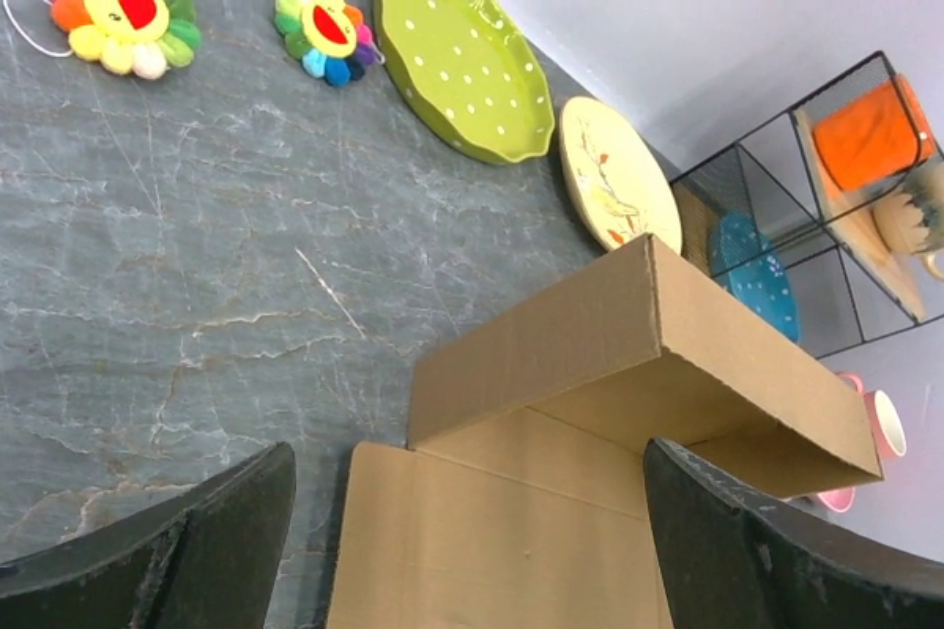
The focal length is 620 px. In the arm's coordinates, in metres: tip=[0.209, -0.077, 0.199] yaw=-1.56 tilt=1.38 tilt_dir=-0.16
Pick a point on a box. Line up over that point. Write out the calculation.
Box: at (500, 626)
Where the gripper would land: (194, 556)
Offset right in the image ≈ 0.191 m
Offset up in the image ≈ -0.023 m
Image right, in the arm's axes = (cos(yaw), sin(yaw)) = (cos(-1.56), sin(-1.56)) = (0.011, -1.000)
Image up, in the arm's axes = (-sin(yaw), cos(yaw)) = (1.000, 0.011)
Move = offset right * image right + offset up * image up = 0.191 * (0.011, -1.000) + (-0.023) * (1.000, 0.011) = (-0.021, -0.191) m
New position = tip + move = (0.209, -0.077) + (-0.021, -0.191) = (0.188, -0.268) m
Length of the move = sqrt((-0.021)^2 + (-0.191)^2) = 0.192 m
Lined up to begin with (within 0.02 m)? 0.192 >= 0.02, so no
